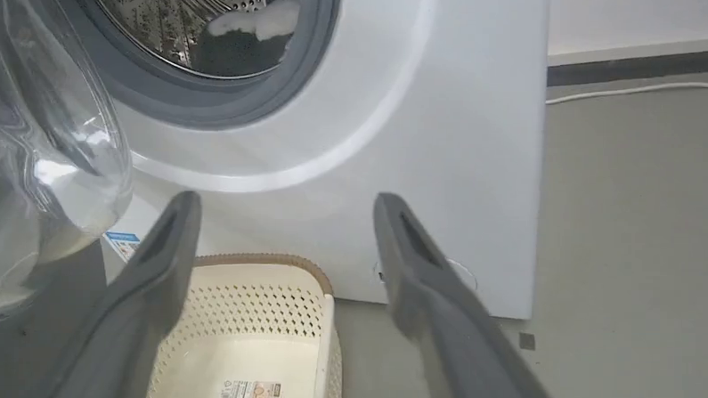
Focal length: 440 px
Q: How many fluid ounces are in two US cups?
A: Two US cups are equal to 16 US fluid ounces.
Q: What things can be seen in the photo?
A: Washing machine with its door open, cream basket, gripper fingers, white cable, some fabric
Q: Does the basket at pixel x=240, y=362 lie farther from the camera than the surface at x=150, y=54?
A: yes
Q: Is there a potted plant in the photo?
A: No, there isn't.
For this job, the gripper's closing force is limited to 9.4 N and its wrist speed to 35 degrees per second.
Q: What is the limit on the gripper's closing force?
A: 9.4 N
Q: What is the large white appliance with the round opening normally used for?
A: It is used for washing clothes and other laundry.
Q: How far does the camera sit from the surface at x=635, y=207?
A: Roughly 67.5 cm.
